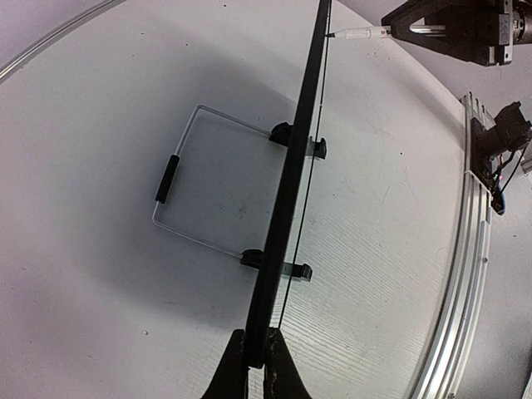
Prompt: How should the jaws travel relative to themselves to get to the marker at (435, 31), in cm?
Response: 14.7 cm right; 13.4 cm up; 15.8 cm forward

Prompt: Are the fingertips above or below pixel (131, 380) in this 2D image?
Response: above

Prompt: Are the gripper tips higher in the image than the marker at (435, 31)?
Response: no

